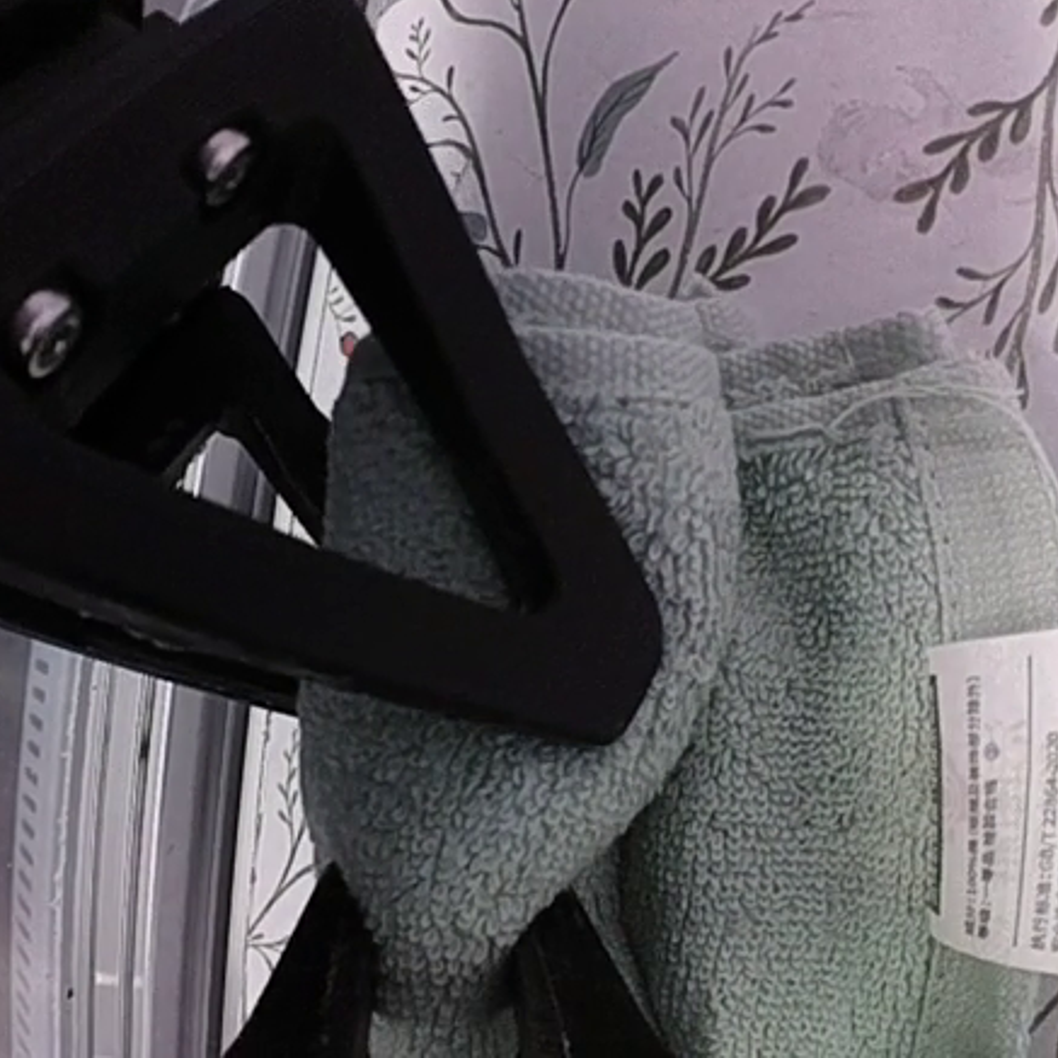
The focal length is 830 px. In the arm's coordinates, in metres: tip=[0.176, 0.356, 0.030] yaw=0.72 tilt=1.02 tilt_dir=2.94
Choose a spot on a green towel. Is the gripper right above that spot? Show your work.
Green towel: at (836, 507)
Spot straight below the gripper: (579, 860)
Error right in the image: about 0.045 m
Error up in the image: about 0.045 m
Image right, in the arm's axes = (cos(yaw), sin(yaw)) = (cos(0.72), sin(0.72)) = (0.752, 0.659)
Image up, in the arm's axes = (-sin(yaw), cos(yaw)) = (-0.659, 0.752)
Move = error right * image right + error up * image up = 0.045 * (0.752, 0.659) + 0.045 * (-0.659, 0.752) = (0.004, 0.063) m
New position = tip + move = (0.176, 0.356) + (0.004, 0.063) = (0.180, 0.419) m
Length of the move = sqrt(0.004^2 + 0.063^2) = 0.063 m
Lined up (within 0.02 m)? 0.063 >= 0.02, so no
